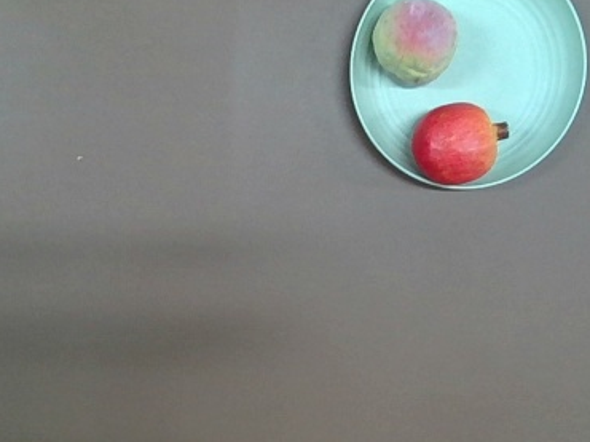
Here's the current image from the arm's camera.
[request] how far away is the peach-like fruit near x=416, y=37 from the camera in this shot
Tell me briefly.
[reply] From the lens, the peach-like fruit near x=416, y=37 is about 53.3 cm away.
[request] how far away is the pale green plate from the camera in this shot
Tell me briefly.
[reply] From the lens, the pale green plate is about 58.4 cm away.
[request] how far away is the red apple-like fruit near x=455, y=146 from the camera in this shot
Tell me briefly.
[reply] From the lens, the red apple-like fruit near x=455, y=146 is about 54.8 cm away.
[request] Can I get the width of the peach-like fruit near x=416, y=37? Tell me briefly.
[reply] A grasp on the peach-like fruit near x=416, y=37 requires a jaw opening of about 7.3 cm.
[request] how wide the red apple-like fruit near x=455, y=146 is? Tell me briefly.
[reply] Width-wise, the red apple-like fruit near x=455, y=146 comes in at 7.6 cm.
